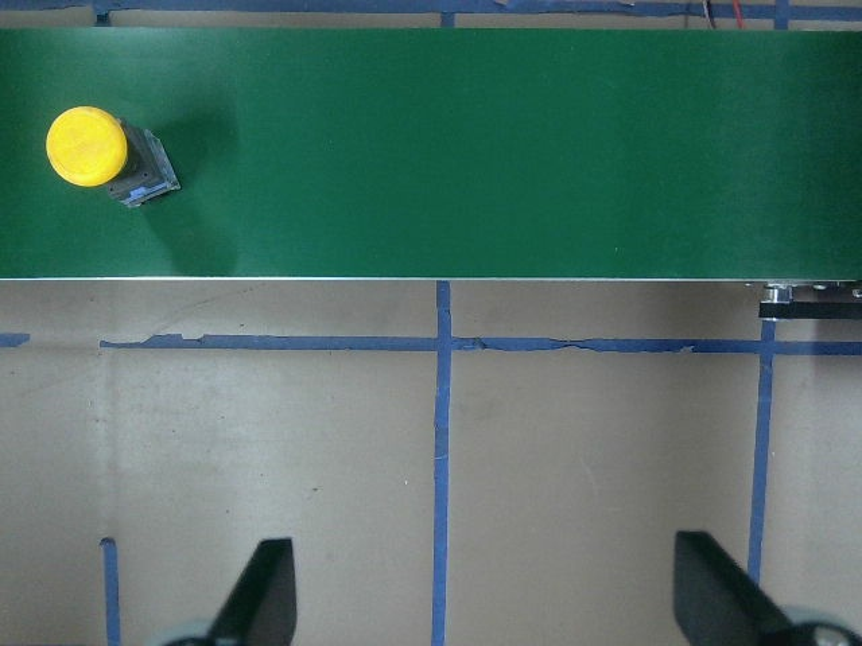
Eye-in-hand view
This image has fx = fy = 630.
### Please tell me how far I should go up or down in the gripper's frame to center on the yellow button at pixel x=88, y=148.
Up by 12.7 centimetres.

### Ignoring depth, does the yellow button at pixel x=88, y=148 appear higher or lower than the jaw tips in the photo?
Higher.

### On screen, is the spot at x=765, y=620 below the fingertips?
Yes.

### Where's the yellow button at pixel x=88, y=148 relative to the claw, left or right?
Left.

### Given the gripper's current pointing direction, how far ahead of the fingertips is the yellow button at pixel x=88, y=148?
16.5 centimetres.

